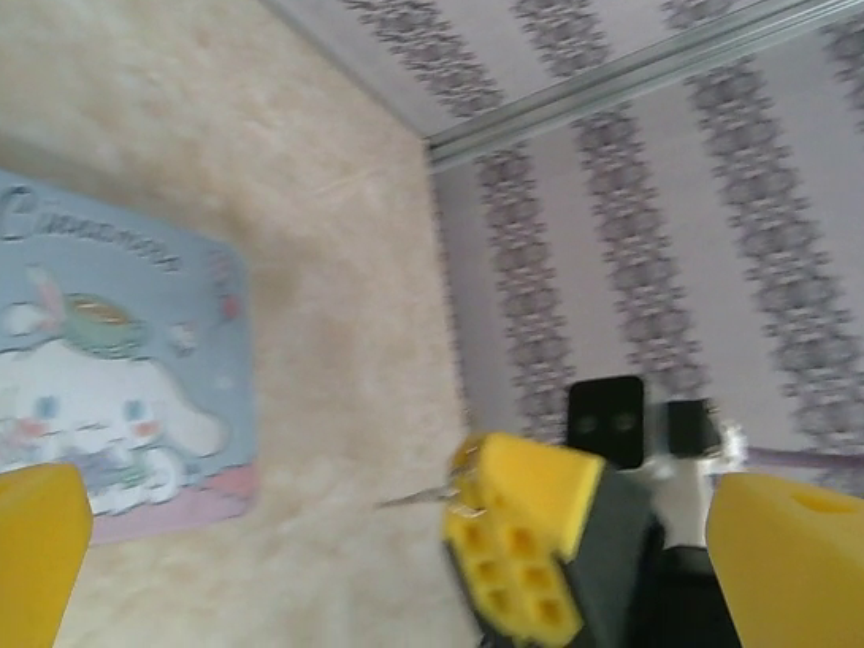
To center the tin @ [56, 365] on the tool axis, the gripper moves 119 mm left and 52 mm down.
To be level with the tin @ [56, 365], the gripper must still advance 110 mm.
